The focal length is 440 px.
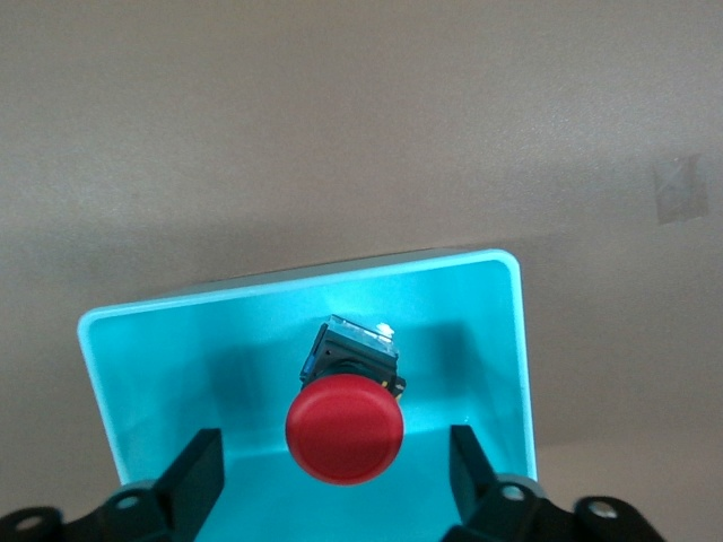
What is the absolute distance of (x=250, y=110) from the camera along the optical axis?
0.20 meters

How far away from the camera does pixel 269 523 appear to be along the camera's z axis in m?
0.19

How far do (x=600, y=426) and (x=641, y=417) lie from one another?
2.2 centimetres

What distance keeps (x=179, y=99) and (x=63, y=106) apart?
53 millimetres

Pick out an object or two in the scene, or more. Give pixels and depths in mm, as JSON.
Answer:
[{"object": "red button", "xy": [343, 428], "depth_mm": 150}]

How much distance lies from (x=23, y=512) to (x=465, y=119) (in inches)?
8.01

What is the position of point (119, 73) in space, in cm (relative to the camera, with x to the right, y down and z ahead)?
(-11.0, -9.1, 19.4)

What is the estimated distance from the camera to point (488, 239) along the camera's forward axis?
0.696 ft

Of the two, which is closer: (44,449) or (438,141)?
(438,141)

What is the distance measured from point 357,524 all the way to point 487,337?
0.10 m

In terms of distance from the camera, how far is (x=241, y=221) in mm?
208

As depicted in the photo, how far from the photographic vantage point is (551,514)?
10.6cm

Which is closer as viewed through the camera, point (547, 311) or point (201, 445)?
point (201, 445)

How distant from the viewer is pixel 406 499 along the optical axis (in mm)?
196

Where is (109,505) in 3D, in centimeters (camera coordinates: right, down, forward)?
(-6.2, 5.6, 10.6)

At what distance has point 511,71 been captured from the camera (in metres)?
0.20

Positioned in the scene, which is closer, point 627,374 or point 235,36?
point 235,36

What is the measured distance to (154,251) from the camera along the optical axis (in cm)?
21.1
